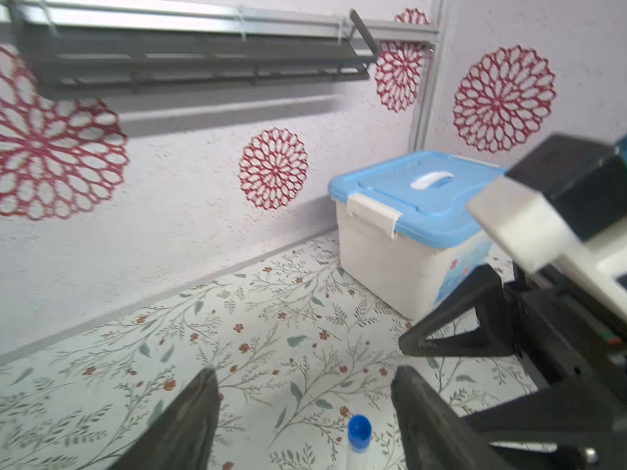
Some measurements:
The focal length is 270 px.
Input: If the blue lid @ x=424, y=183 stays put, does the blue cap @ x=360, y=429 need a nudge closer to the camera or farther from the camera to meet it?
Output: farther
Input: fingertips to the left of the blue lid? Answer yes or no.
Output: Yes
Input: Should the robot shift its gripper right or left to make more space between the gripper and the blue cap @ x=360, y=429?
Output: left
Input: Take the blue lid as the reference point: in the frame, is the blue cap @ x=360, y=429 up or down from it?
Output: down
